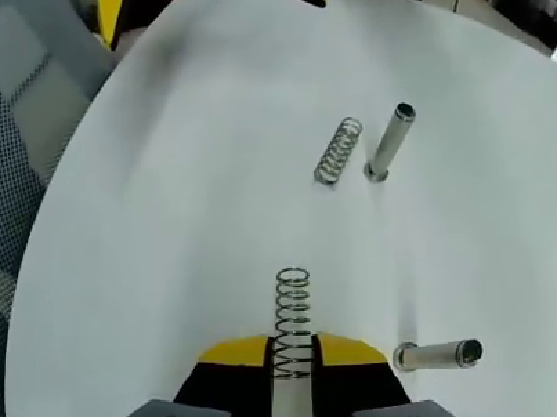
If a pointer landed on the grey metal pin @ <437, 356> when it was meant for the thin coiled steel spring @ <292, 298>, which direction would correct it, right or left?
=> left
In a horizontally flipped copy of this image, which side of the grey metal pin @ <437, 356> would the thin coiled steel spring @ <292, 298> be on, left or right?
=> right
